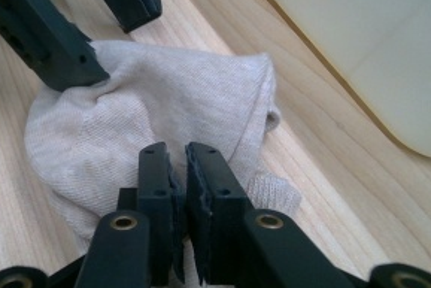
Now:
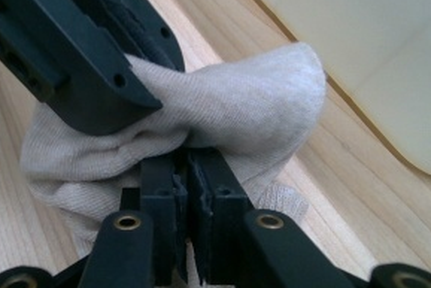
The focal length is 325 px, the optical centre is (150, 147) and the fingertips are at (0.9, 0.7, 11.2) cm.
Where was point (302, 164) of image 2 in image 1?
[299, 141]
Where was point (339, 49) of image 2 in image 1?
[336, 35]
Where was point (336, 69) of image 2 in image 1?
[333, 55]
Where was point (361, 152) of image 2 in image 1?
[354, 131]
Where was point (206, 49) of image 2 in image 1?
[209, 32]
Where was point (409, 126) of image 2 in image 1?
[399, 106]
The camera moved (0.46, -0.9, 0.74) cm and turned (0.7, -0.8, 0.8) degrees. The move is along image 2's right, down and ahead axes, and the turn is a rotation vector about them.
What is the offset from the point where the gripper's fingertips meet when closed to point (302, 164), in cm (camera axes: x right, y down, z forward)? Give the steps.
Same point in image 1: (299, 141)
Lens distortion: small
Corrected for the turn = (299, 141) rotated by (-0.7, 0.8, -0.8) degrees = (304, 143)
Shift in y = 143 - 164 = -21 px
Pixels from centre = 143 - 147 = -4 px
Depth = (focal length * move down - pixels from centre * move ahead) / shift = (325 * (-0.9) - (-4) * 0.74) / (-21) = (-292.5 - (-2.96)) / (-21) = -289.54 / (-21) = 13.8 cm
Right of the camera = (x - centre x) * depth / focal length = (302 - 150) * 13.8 / 325 = 6.5 cm
Down from the camera = (y - centre y) * depth / focal length = (164 - 147) * 13.8 / 325 = 0.7 cm
From the fingertips = (right, down, depth) - fingertips = (6.5, 0.7, 13.8) - (0.9, 0.7, 11.2) = (5.6, 0.0, 2.6) cm
Between the fingers? no
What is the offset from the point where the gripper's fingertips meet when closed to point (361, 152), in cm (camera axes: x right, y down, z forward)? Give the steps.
Same point in image 1: (354, 131)
Lens distortion: small
Corrected for the turn = (354, 131) rotated by (-0.7, 0.8, -0.8) degrees = (360, 132)
Shift in y = 132 - 152 = -20 px
Pixels from centre = 132 - 147 = -15 px
Depth = (focal length * move down - pixels from centre * move ahead) / shift = (325 * (-0.9) - (-15) * 0.74) / (-20) = (-292.5 - (-11.1)) / (-20) = -281.4 / (-20) = 14.1 cm
Right of the camera = (x - centre x) * depth / focal length = (361 - 150) * 14.1 / 325 = 9.2 cm
Down from the camera = (y - centre y) * depth / focal length = (152 - 147) * 14.1 / 325 = 0.2 cm
From the fingertips = (right, down, depth) - fingertips = (9.2, 0.2, 14.1) - (0.9, 0.7, 11.2) = (8.3, -0.5, 2.9) cm
Between the fingers? no
